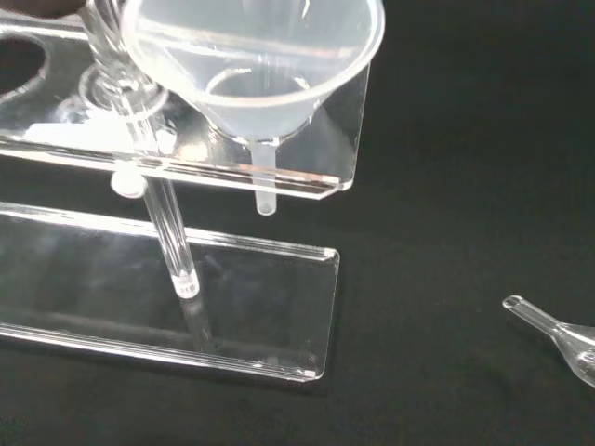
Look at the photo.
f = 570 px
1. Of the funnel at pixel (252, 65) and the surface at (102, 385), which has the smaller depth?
The funnel at pixel (252, 65).
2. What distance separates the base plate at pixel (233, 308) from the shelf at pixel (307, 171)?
19.3cm.
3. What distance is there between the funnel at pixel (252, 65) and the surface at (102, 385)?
22.8cm.
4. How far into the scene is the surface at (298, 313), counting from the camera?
38.5cm.
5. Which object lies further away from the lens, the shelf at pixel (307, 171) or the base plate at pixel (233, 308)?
The base plate.
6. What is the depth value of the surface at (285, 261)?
40.7cm.
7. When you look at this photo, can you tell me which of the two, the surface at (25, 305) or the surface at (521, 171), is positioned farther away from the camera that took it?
The surface at (521, 171).
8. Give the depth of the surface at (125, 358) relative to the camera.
36.6cm.
